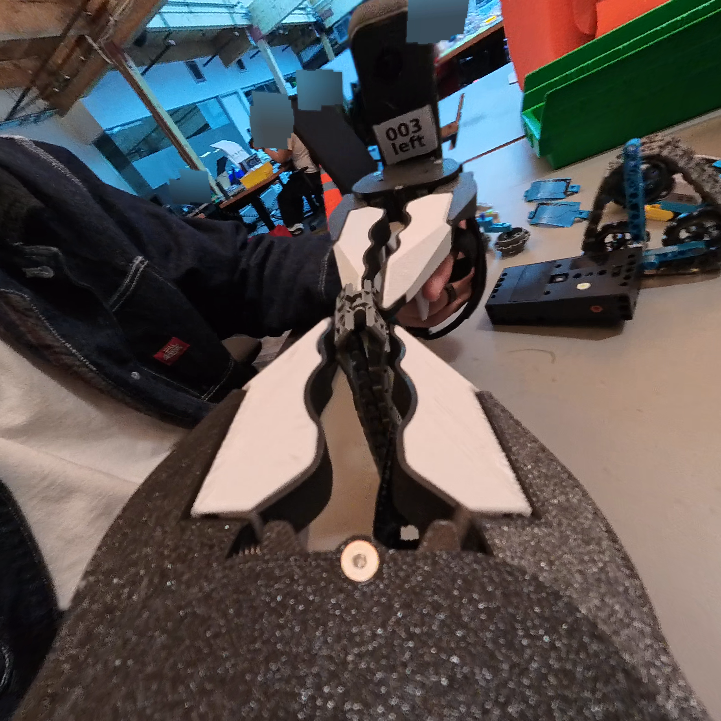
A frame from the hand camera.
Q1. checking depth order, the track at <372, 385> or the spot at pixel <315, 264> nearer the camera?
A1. track at <372, 385>

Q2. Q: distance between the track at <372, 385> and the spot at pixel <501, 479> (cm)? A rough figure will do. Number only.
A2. 7

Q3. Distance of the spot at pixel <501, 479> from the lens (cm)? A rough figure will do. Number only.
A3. 7

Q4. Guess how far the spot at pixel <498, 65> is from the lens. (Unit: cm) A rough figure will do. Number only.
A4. 237

